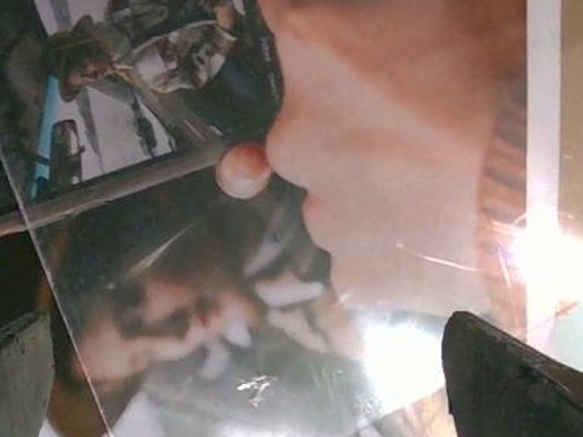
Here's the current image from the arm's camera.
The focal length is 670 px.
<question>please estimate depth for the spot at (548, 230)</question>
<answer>Looks like 0.275 metres.</answer>
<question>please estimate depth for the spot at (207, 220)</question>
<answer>Looks like 0.199 metres.</answer>
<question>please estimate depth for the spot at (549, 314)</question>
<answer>Looks like 0.286 metres.</answer>
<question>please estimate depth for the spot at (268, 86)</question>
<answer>Looks like 0.200 metres.</answer>
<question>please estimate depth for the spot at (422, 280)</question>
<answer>Looks like 0.246 metres.</answer>
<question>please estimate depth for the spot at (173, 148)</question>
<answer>Looks like 0.189 metres.</answer>
